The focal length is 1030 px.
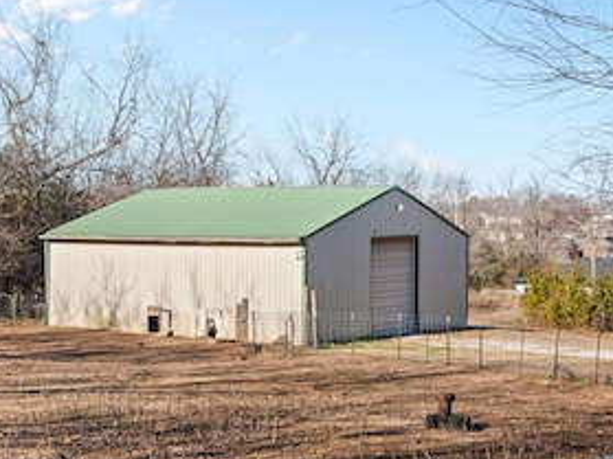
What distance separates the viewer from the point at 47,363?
20097mm

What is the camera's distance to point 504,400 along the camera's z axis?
15.7m

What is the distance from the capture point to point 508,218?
5597cm

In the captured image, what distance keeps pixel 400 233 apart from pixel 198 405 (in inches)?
544

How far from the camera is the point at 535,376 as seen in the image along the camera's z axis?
61.5ft

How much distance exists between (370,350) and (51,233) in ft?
38.6

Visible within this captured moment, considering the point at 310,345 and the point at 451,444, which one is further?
the point at 310,345

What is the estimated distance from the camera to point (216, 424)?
12.6 meters

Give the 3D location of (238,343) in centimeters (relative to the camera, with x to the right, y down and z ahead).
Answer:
(-163, 272, 2459)

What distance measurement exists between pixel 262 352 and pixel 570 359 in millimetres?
6561

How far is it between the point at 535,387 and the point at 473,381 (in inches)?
49.1

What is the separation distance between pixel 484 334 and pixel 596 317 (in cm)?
477

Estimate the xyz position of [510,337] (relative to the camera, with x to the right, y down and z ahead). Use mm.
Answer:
(5217, 2759, 26719)

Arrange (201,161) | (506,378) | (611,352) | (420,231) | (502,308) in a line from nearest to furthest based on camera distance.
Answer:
(506,378) < (611,352) < (420,231) < (502,308) < (201,161)

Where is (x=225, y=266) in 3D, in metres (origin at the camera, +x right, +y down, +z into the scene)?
(-2.04, 0.94, 25.81)

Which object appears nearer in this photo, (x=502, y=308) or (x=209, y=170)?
(x=502, y=308)

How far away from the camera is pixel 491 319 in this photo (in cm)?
3462

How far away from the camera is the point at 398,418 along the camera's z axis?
13.7 meters

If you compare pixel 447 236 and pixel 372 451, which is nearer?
pixel 372 451

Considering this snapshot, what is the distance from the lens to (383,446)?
11.3 m

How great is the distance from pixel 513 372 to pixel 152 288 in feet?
37.1

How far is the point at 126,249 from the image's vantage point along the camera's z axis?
28.2m

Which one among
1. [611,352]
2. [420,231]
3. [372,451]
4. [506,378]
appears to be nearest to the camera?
[372,451]
